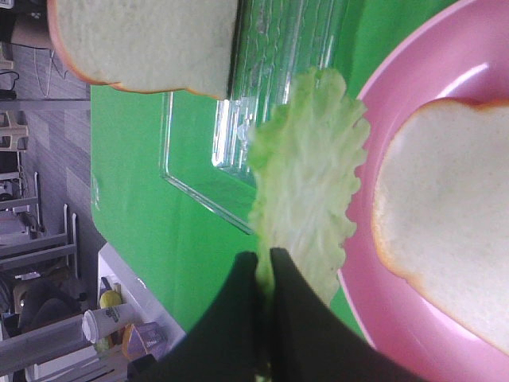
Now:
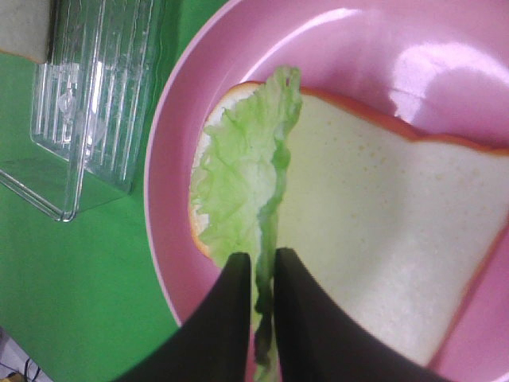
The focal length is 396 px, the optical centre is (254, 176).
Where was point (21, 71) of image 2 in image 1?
[205, 107]
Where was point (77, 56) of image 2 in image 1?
[254, 90]
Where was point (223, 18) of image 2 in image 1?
[411, 44]
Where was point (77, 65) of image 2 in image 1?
[254, 99]
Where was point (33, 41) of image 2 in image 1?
[219, 82]
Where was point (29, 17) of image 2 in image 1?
[216, 62]
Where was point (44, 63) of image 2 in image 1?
[225, 99]
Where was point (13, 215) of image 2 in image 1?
[195, 229]
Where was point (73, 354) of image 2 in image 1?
hidden
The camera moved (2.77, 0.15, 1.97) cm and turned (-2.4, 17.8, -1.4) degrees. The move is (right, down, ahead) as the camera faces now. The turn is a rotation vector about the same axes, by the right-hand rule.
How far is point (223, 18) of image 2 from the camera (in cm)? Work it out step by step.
Match in image 1: (411, 44)
Lens distortion: small
Without the rotation = (411, 44) rotated by (2.4, -17.8, 1.4) degrees = (285, 37)
Disparity in x = 285 − 223 = 62 px
Pixels from centre = 285 − 254 = 31 px
Depth = (focal length × move right − pixels from centre × move ahead) ÷ disparity = (396 × 2.77 − 31 × 1.97) ÷ 62 = (1096.92 − 61.07) ÷ 62 = 1035.85 ÷ 62 = 16.7 cm
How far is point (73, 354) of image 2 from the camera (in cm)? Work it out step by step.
Match in image 1: hidden, so can't triangulate
Depth by eye ≈ 32.8 cm
